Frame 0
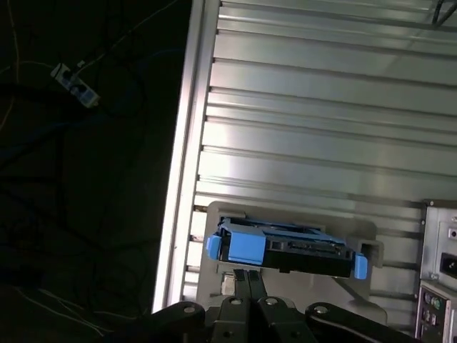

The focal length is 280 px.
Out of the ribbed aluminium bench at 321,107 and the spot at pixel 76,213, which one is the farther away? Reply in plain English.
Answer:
Of the ribbed aluminium bench at 321,107 and the spot at pixel 76,213, the more remote from the camera is the spot at pixel 76,213.
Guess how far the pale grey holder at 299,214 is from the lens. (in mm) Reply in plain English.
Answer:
The pale grey holder at 299,214 has a depth from the camera of 365 millimetres.
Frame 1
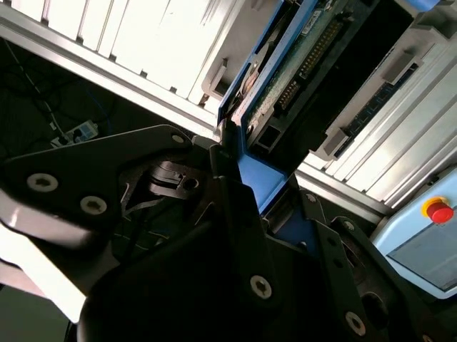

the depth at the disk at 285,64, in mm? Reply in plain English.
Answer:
Relative to the camera, the disk at 285,64 sits at a depth of 134 millimetres.
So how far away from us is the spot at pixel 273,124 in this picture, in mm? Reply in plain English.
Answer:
Seen from the camera, the spot at pixel 273,124 lies at a depth of 124 millimetres.
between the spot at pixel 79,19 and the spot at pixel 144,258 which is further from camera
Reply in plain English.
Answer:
Of the spot at pixel 79,19 and the spot at pixel 144,258, the more remote from the camera is the spot at pixel 79,19.
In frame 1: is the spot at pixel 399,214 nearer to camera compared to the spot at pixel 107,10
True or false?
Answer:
False
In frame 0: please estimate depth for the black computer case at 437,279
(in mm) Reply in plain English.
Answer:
The depth of the black computer case at 437,279 is 339 millimetres.
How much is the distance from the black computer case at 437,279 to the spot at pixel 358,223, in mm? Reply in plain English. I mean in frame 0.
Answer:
The real-world distance between the black computer case at 437,279 and the spot at pixel 358,223 is approximately 110 millimetres.
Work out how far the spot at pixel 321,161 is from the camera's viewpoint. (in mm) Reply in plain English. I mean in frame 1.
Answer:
The spot at pixel 321,161 has a depth from the camera of 405 millimetres.
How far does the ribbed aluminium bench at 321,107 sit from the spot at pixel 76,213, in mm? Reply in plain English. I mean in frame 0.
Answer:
A string stretched from the spot at pixel 76,213 to the ribbed aluminium bench at 321,107 would measure 1157 millimetres.
